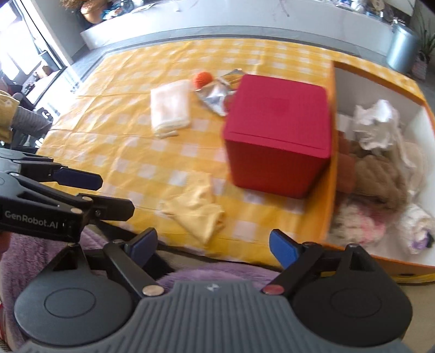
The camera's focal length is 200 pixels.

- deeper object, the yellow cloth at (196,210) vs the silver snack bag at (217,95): The silver snack bag.
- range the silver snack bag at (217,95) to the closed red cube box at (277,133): 20 centimeters.
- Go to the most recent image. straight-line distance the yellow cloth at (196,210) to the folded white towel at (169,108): 22 centimeters.
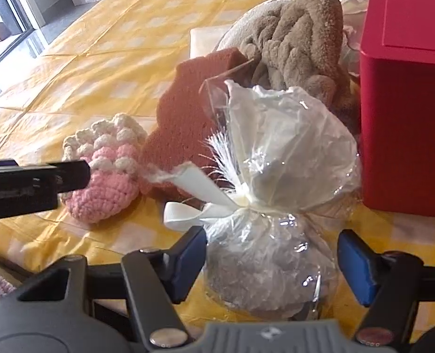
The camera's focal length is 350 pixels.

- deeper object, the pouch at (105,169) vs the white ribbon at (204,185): The pouch.
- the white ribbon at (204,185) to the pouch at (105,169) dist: 14 centimeters.
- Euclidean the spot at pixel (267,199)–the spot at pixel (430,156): 10 centimeters.
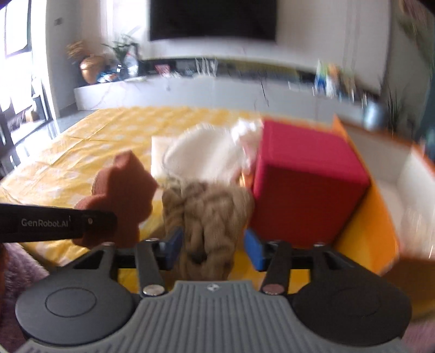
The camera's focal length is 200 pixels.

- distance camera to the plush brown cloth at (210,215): 20 centimeters.
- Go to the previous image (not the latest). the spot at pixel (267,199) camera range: 13 centimeters.
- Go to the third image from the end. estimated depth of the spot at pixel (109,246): 8 centimeters.
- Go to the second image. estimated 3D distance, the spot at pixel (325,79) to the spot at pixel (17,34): 308 centimeters.
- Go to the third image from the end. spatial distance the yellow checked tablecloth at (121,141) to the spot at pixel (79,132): 17 centimeters.
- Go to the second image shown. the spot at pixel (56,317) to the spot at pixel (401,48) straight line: 16 centimeters.
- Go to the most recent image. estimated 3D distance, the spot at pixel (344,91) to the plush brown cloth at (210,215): 197 centimeters.
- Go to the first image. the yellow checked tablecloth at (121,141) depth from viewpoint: 39 centimeters.
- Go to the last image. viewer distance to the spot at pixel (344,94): 149 centimeters.
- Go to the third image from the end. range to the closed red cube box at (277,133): 20 centimeters.
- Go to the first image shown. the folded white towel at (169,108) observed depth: 39 centimeters.
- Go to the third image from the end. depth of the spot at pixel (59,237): 8 centimeters.
